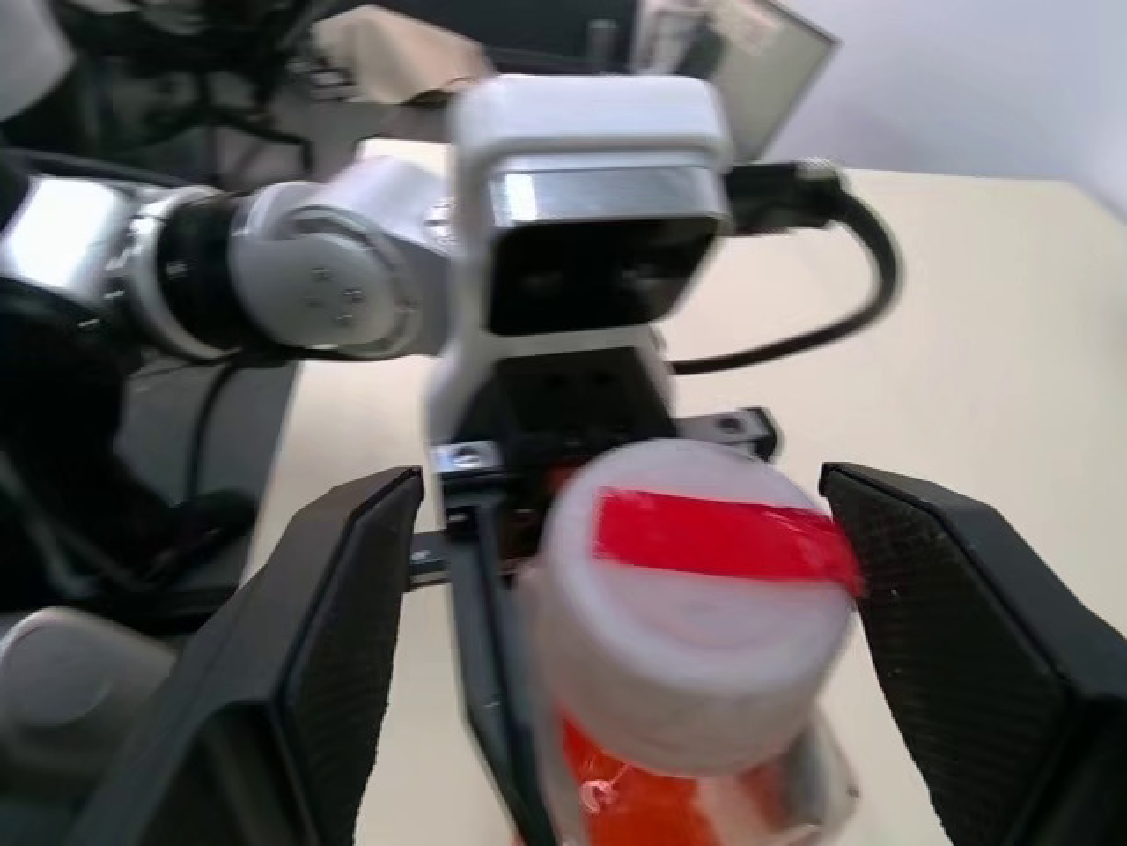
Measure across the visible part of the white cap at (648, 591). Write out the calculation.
True size ≈ 3.7 cm
Edge pixels: (541, 546), (828, 668)
Size in the image = √((828 - 541)² + (668 - 546)²) = 312 px
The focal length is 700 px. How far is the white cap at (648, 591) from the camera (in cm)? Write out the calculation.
Distance from the camera = focal length · true size / size in the image = 700 · 3.7 / 312 = 8.3 cm
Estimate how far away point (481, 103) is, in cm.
10.9
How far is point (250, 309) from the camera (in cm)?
24.4
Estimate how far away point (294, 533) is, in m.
0.077
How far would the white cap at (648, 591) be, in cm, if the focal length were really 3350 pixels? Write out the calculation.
Distance from the camera = focal length · true size / size in the image = 3350 · 3.7 / 312 = 39.7 cm
